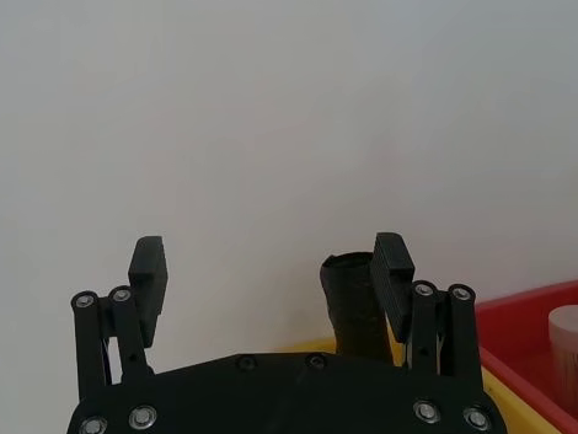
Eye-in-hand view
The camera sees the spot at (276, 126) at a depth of 43.2 centimetres.
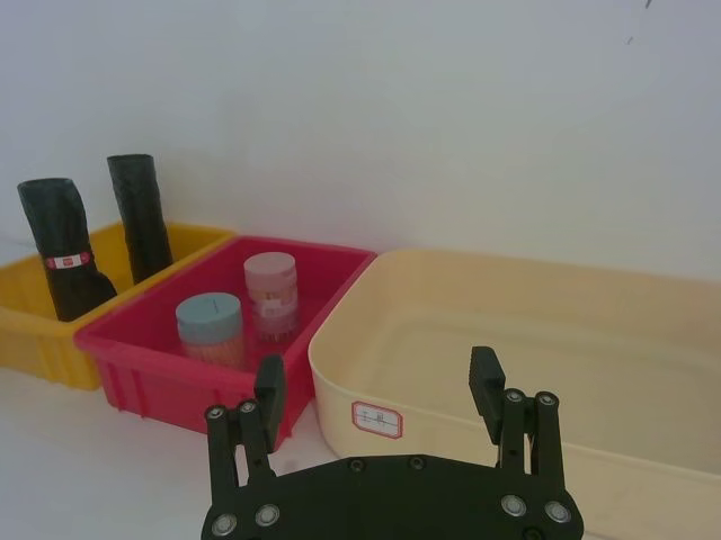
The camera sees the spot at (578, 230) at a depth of 41.7 centimetres.
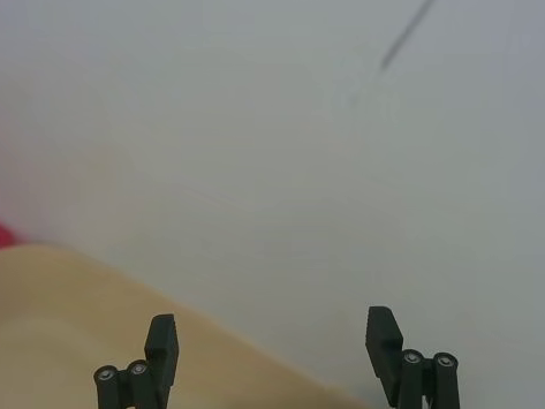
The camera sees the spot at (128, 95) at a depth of 32.5 centimetres.
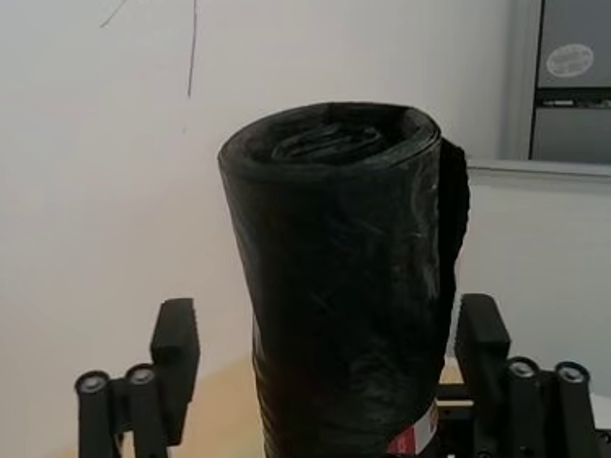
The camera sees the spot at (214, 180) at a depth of 52.6 centimetres.
